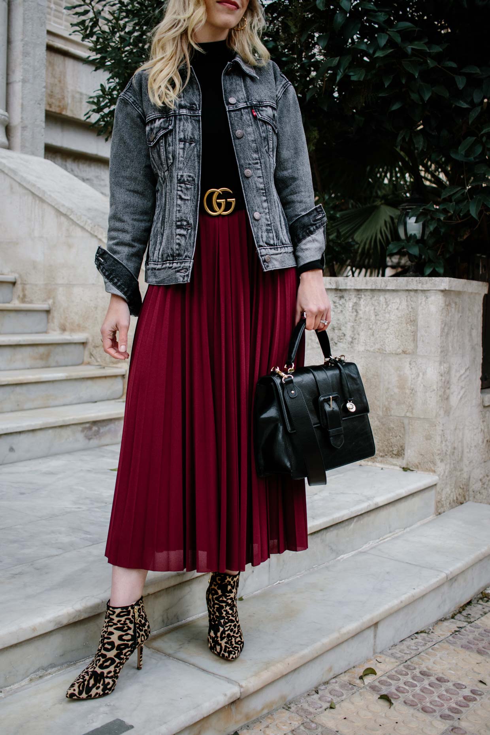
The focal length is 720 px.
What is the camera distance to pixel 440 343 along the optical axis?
3.78 metres

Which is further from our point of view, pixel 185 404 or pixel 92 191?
pixel 92 191

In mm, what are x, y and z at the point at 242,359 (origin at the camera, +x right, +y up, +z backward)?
(-6, 24, -2053)

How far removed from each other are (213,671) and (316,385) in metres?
0.88

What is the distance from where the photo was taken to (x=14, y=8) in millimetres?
6734

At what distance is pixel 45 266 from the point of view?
16.9 ft

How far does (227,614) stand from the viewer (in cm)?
216

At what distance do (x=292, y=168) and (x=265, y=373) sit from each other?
0.62 metres

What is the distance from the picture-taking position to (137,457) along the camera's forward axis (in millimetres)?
1993

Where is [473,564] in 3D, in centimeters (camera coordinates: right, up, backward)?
(105, -91, -330)

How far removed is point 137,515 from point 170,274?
674 mm

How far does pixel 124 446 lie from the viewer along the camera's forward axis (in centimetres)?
204

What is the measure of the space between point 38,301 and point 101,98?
62.7 inches

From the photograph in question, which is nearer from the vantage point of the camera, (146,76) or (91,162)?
(146,76)

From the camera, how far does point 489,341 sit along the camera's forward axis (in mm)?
4363

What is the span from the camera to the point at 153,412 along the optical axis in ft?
6.55

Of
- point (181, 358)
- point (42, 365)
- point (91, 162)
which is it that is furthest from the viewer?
point (91, 162)

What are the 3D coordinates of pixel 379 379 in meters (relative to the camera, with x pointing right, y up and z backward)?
(0.75, -0.06, -4.01)

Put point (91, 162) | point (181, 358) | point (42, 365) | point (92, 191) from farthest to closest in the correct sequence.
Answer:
point (91, 162), point (92, 191), point (42, 365), point (181, 358)

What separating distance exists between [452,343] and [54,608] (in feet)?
8.55

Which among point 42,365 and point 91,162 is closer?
point 42,365

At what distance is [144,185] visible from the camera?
2.08m

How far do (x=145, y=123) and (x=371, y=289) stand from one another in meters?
2.19
